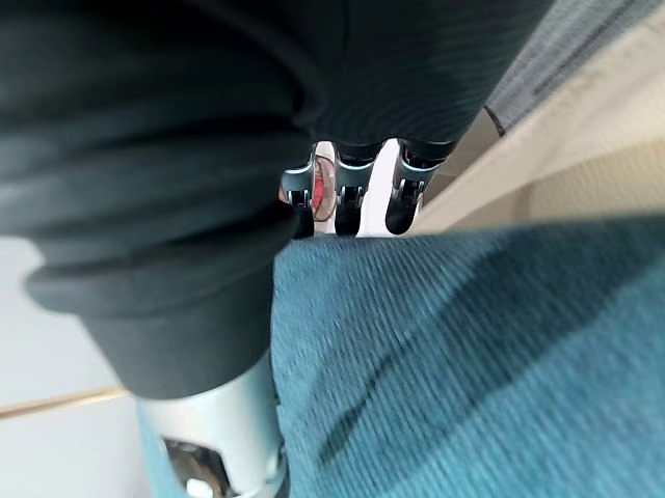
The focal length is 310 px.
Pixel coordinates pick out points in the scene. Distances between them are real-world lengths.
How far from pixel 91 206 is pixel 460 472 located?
0.308 ft

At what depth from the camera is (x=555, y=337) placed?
7.9cm

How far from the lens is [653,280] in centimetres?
7.5

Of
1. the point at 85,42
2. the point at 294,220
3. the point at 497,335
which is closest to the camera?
the point at 85,42

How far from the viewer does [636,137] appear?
0.309ft

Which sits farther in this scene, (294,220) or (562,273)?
(562,273)

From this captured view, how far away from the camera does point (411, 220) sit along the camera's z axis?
0.180 m

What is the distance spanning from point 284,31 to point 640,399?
97mm

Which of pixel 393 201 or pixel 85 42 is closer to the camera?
pixel 85 42

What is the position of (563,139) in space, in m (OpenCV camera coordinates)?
(0.087, -0.044, 0.114)

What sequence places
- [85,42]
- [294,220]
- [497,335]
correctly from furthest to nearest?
[497,335] > [294,220] > [85,42]

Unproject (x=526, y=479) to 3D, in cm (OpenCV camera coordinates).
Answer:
(4.5, 4.9, 6.9)

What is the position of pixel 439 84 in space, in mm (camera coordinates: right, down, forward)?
(25, -39, 70)

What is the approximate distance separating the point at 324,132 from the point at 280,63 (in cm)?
3.2

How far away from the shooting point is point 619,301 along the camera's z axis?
0.076m

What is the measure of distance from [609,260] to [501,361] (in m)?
0.039

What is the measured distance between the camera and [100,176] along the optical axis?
0.040 metres

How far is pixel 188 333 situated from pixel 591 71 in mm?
152

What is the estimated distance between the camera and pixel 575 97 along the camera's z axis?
0.113m

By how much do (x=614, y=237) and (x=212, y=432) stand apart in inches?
4.43

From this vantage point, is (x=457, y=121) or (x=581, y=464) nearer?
(x=581, y=464)

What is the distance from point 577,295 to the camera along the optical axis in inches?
3.20

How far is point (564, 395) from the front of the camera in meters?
0.071
